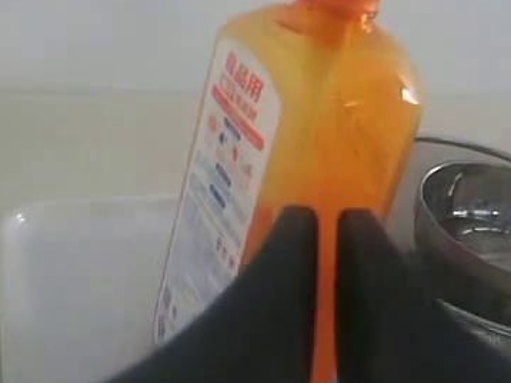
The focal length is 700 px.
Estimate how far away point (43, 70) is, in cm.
63.0
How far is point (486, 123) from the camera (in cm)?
78.5
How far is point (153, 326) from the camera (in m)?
0.401
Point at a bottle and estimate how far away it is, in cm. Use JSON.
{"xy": [314, 100], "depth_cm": 27.6}
